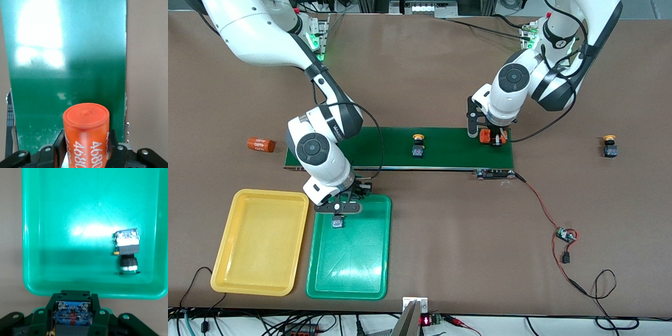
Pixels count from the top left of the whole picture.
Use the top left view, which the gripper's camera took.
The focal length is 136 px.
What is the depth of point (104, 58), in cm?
17.1
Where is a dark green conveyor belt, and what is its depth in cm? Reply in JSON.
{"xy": [67, 70], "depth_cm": 17.2}
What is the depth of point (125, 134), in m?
0.201
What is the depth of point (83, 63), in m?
0.171
